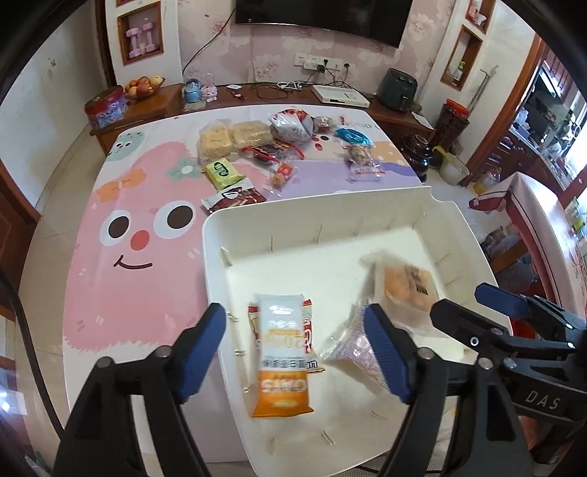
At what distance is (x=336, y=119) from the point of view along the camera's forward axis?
47.0 cm

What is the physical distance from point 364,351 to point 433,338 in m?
0.123

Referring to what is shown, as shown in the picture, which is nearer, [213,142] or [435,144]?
[213,142]

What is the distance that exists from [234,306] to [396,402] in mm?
226

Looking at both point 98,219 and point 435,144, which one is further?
point 435,144

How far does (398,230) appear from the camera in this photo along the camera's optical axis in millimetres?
319

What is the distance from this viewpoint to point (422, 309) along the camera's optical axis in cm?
21.4

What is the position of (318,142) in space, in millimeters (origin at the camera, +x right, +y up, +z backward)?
(52, 209, -407)

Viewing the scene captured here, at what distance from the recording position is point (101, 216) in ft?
0.909

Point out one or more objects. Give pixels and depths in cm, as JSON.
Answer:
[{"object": "white bin", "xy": [455, 235], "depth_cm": 25.1}, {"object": "pink cartoon counter", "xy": [121, 257], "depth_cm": 25.0}, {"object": "blue wrapper", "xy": [352, 136], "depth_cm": 40.8}, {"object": "dark brown packet", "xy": [235, 198], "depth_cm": 29.8}, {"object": "green packet", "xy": [222, 173], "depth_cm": 32.3}, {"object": "oat bar pack", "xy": [283, 360], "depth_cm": 18.7}]

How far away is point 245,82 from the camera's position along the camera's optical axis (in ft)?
3.910

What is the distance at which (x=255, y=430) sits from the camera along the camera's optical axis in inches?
6.94

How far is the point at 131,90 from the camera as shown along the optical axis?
757 millimetres

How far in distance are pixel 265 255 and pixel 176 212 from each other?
5.88 inches

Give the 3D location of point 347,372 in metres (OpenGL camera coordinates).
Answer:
(0.061, -0.138, -0.218)

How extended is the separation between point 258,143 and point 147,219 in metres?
0.219

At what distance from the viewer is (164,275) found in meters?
0.247

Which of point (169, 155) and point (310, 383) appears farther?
point (169, 155)
